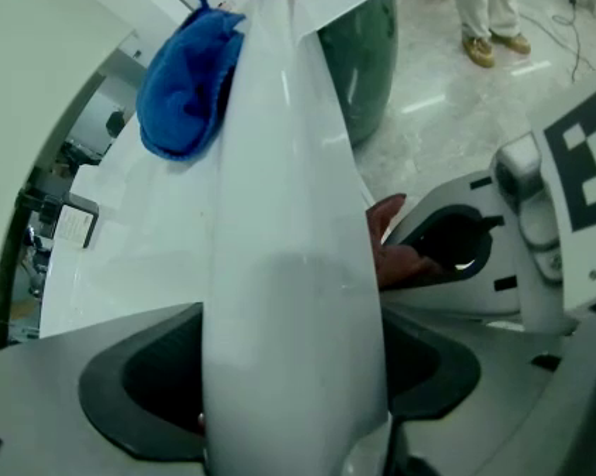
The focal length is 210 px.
From this vantage point, how far off is pixel (400, 331)? Answer: around 8 cm
Ranking pixel (163, 27) and pixel (271, 308) by distance from the camera, which comes out farther? Answer: pixel (163, 27)
Please compute the straight-line distance between pixel (182, 341) and pixel (167, 57). Answer: around 12 cm
Camera-to-pixel (205, 23) range? Answer: around 6 cm
Tell me if pixel (167, 57) is beyond 4.4 cm from the camera. Yes or no? Answer: yes
